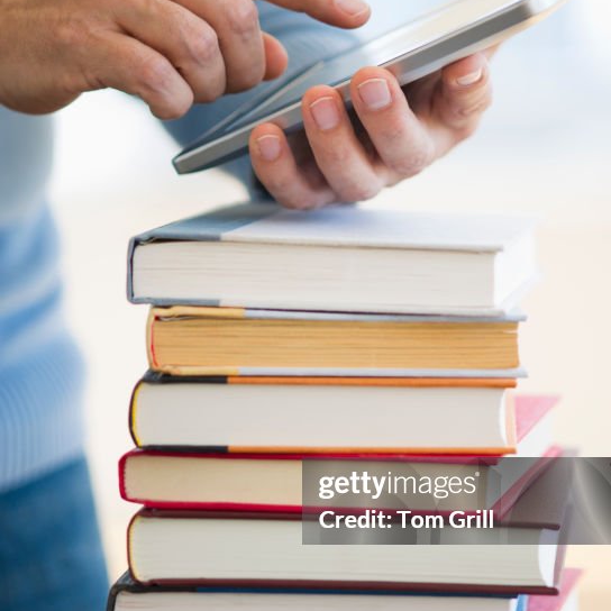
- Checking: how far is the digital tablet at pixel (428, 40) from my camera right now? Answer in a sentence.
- Relative to the camera, the digital tablet at pixel (428, 40) sits at a depth of 78.2 cm.
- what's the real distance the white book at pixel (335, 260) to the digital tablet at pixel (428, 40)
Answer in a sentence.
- The Euclidean distance from the white book at pixel (335, 260) to the digital tablet at pixel (428, 40) measures 10.3 cm.
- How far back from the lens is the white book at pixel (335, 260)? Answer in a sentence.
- The image puts the white book at pixel (335, 260) at a depth of 74.3 cm.
